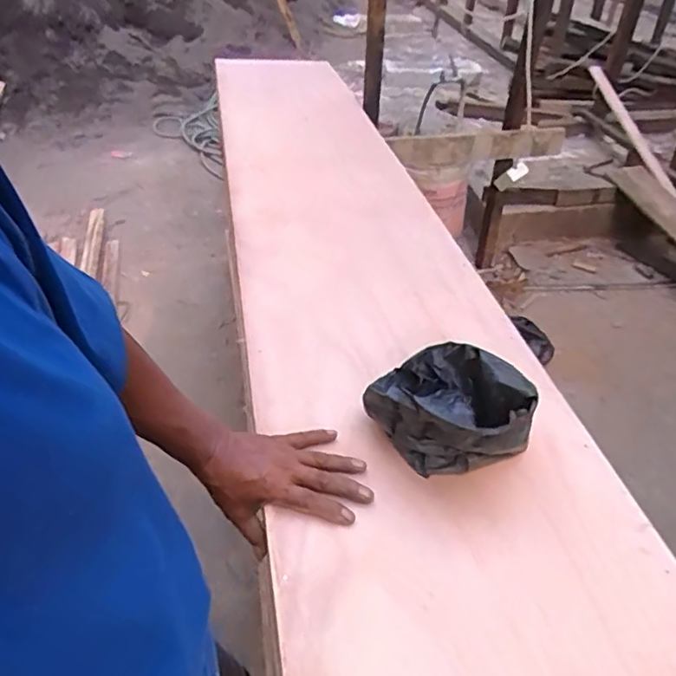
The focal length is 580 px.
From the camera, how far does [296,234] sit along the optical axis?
3.550 feet

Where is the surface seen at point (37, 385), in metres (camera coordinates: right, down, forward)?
(-0.128, 0.020, 0.249)

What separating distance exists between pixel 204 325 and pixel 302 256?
3.852 ft

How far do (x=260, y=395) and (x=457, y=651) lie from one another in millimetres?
368

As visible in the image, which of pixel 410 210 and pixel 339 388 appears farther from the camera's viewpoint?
pixel 410 210

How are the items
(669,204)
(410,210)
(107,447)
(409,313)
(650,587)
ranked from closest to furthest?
(107,447) → (650,587) → (409,313) → (410,210) → (669,204)

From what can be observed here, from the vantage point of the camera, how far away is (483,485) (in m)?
0.653

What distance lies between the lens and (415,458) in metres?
0.663

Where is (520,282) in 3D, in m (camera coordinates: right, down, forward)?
(0.718, -0.217, 2.296)

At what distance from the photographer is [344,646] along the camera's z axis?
1.668ft

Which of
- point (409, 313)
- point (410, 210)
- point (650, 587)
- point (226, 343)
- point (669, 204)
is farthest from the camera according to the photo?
point (669, 204)

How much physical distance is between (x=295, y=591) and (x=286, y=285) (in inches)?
19.67

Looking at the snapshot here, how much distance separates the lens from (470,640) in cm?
52.0

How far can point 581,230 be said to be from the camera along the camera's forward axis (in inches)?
97.82

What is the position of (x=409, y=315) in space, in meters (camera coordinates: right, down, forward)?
(0.110, -0.034, 0.894)

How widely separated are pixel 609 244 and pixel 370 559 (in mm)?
2255

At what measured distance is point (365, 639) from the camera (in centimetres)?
51.4

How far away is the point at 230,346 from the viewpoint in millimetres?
2023

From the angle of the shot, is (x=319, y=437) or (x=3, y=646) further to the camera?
(x=319, y=437)

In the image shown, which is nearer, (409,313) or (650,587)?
(650,587)

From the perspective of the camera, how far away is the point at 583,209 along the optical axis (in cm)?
245.0

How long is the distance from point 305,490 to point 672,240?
2.199 m

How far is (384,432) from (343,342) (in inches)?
6.59
